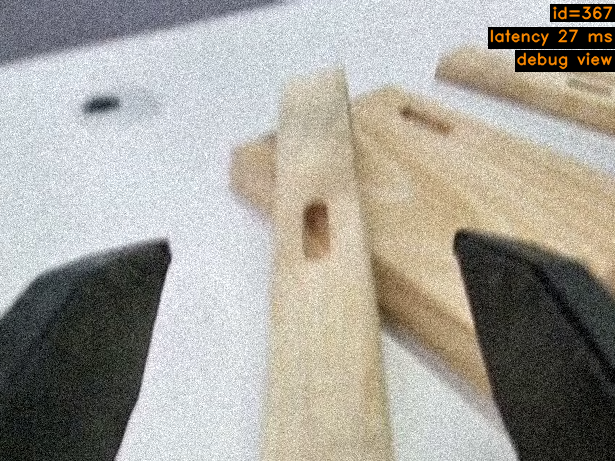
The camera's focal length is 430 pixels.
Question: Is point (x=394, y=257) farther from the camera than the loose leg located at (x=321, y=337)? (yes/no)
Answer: Yes.

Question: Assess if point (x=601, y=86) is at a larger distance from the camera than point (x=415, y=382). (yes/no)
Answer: Yes.

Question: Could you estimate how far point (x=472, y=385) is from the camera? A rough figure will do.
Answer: 185 millimetres.

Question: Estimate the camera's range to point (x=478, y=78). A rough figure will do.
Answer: 383 millimetres.

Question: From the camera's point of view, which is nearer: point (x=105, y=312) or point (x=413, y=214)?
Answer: Point (x=105, y=312).

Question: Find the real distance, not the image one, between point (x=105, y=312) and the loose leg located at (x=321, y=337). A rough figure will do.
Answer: 97 millimetres.

